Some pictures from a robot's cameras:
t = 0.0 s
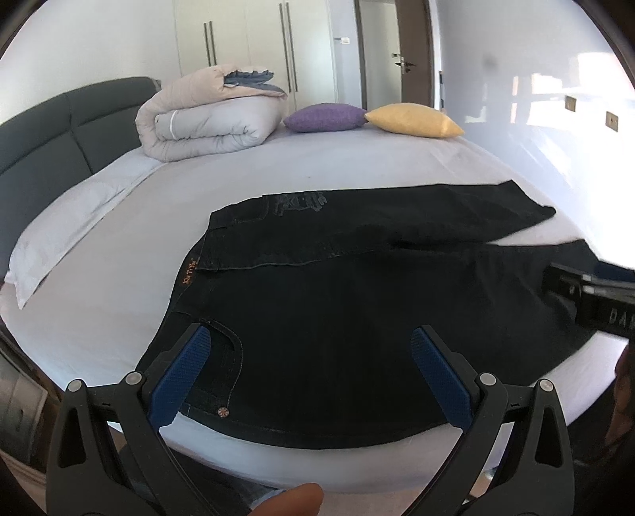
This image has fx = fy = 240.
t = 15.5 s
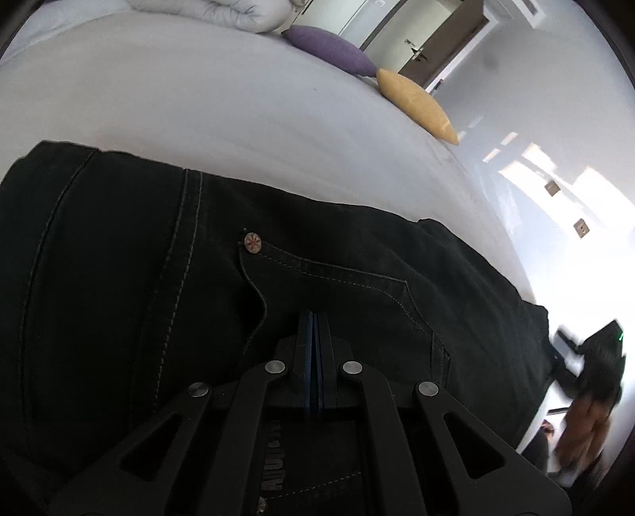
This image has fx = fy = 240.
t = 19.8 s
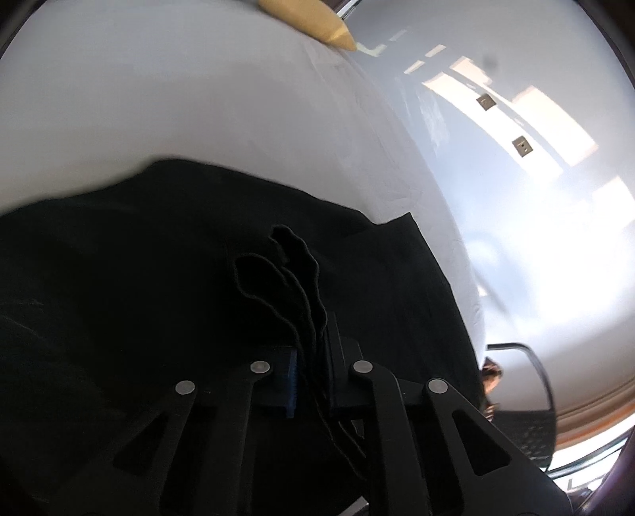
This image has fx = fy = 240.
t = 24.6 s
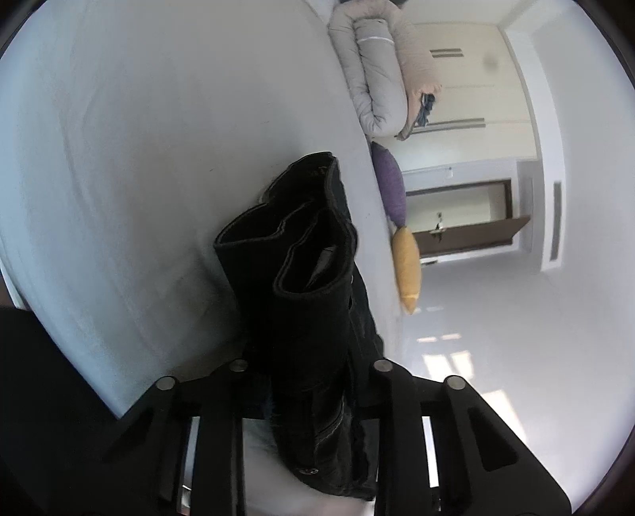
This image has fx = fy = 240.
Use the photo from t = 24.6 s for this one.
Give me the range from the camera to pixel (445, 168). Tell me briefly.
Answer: Close to 2426mm.
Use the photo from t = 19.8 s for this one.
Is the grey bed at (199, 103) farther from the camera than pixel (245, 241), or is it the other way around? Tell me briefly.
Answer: The grey bed at (199, 103) is farther.
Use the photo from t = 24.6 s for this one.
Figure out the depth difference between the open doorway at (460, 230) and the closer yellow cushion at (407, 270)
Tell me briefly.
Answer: 1286mm, approximately.
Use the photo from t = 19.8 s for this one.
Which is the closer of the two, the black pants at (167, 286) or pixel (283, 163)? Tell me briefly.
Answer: I'd say the black pants at (167, 286).
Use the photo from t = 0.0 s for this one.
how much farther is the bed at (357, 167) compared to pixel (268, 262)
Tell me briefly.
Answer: Close to 329mm.
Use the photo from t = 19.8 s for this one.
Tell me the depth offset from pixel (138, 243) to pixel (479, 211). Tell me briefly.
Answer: The gap is 917mm.
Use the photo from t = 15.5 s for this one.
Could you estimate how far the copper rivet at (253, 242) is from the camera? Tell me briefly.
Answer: Depth: 128mm.
